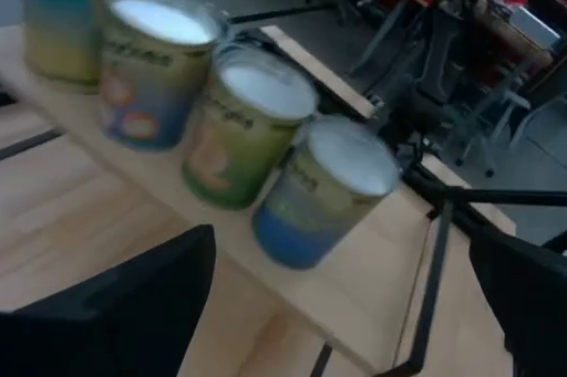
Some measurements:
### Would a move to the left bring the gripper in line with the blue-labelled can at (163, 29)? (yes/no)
Yes

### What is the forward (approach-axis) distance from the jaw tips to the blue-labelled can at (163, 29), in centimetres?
13.6

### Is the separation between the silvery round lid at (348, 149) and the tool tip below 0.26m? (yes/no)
Yes

